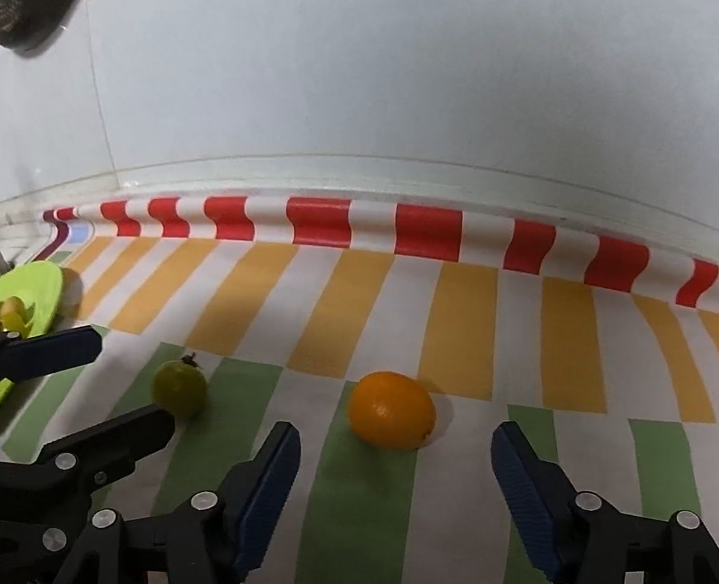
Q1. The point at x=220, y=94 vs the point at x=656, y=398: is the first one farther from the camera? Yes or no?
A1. Yes.

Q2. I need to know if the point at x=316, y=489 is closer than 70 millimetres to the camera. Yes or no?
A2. No.

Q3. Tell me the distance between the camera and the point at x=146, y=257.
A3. 278 millimetres.

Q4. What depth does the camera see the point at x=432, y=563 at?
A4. 106 millimetres.

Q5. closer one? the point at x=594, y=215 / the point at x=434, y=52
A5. The point at x=434, y=52.

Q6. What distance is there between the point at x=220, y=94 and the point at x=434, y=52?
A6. 152 millimetres.

